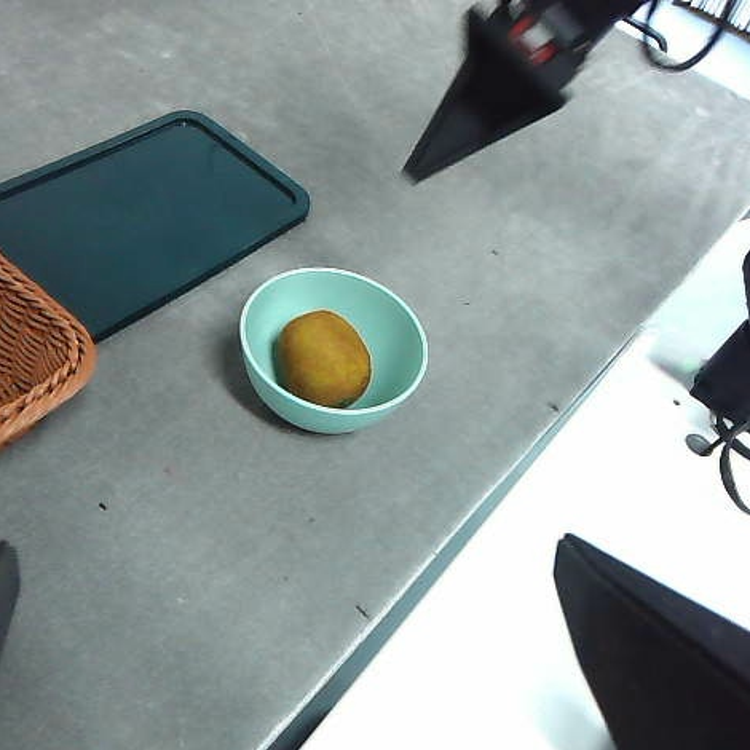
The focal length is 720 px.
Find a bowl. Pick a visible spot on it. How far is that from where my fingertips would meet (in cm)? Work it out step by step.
Where the fingertips would meet: at (296, 557), depth ~ 12.3 cm
Bowl: at (394, 347), depth ~ 48.8 cm
Forward = object depth - fingertip depth = 48.8 - 12.3 = 36.5 cm
Right of the fingertips ~ 7.0 cm
Down from the fingertips ~ -5.4 cm
Distance = sqrt(forward**2 + right**2 + down**2) = sqrt(36.5**2 + 7.0**2 + (-5.4)**2) = 37.6 cm
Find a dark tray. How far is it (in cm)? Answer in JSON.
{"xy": [126, 216], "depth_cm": 56.1}
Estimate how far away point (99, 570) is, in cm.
39.2
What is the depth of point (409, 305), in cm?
56.2
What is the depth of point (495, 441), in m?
0.493
